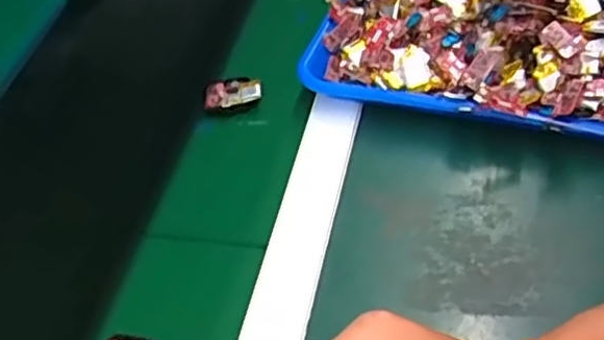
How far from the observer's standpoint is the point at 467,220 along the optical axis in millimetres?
483

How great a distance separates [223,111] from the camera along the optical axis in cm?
60.0

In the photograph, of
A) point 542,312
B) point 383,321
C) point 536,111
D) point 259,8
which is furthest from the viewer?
point 259,8

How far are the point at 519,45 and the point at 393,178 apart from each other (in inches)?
5.42

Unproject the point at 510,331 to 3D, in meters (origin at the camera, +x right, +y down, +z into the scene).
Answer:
(0.128, 0.099, 0.415)

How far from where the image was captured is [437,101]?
1.721 ft

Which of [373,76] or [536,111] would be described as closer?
[536,111]

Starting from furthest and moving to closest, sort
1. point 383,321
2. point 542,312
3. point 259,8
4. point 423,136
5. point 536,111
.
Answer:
point 259,8, point 423,136, point 536,111, point 542,312, point 383,321

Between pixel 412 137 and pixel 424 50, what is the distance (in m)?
0.069

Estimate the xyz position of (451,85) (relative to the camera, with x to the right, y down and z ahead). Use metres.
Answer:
(0.116, -0.066, 0.530)

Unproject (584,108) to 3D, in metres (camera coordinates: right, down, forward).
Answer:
(0.203, -0.044, 0.483)

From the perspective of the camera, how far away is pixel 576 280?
43.1 cm

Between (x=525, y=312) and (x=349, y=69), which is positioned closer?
(x=525, y=312)

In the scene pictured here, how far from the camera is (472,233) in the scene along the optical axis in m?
0.475

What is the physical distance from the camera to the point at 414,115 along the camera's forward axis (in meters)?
0.559

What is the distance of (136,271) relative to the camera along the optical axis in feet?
1.688

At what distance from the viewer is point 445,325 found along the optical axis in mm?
429

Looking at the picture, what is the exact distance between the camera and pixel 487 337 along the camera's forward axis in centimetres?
41.6

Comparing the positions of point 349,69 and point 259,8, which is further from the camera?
point 259,8

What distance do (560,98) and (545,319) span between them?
0.534 feet

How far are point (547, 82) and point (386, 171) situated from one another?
0.449 feet

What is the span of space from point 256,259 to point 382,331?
169 millimetres

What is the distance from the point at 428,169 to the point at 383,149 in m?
0.040
